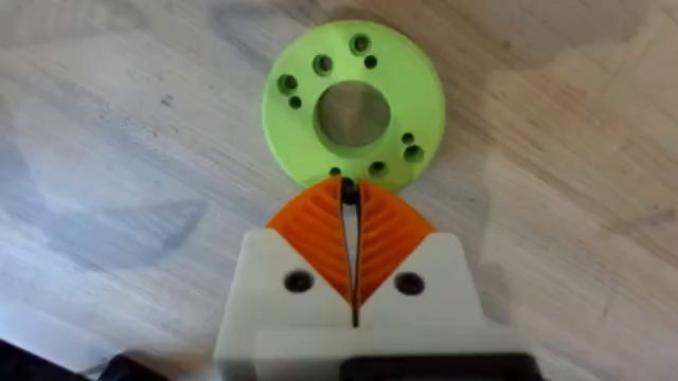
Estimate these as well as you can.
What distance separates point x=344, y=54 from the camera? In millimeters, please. 179
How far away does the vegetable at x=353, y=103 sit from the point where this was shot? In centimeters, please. 20.1
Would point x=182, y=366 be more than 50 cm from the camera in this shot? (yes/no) No.
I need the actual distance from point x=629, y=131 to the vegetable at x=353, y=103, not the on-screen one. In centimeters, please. 14.3
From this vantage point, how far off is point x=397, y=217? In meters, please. 0.173
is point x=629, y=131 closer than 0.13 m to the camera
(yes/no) No.
